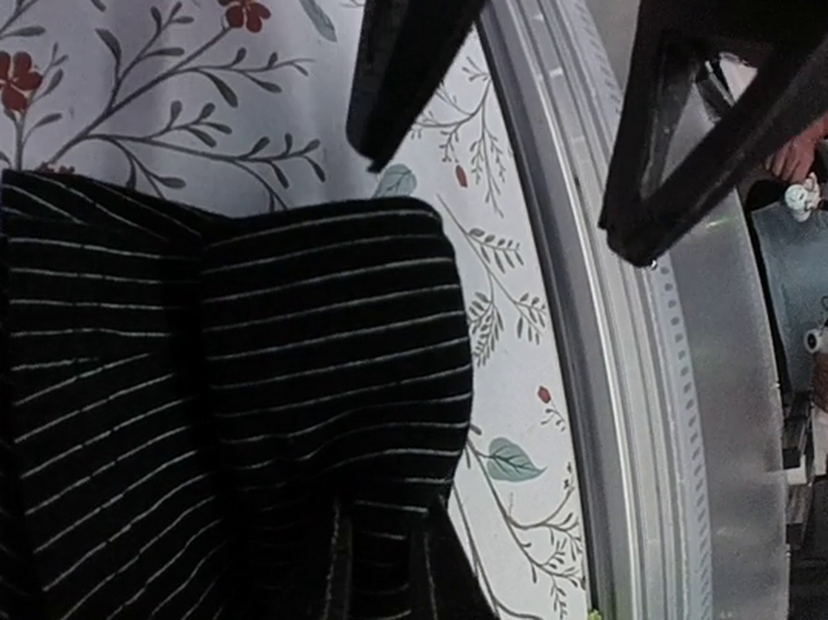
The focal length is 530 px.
Gripper-to-cloth at (173, 416) alignment offset, please. Tell me briefly.
=> About 1.5 inches to the left and 0.9 inches up.
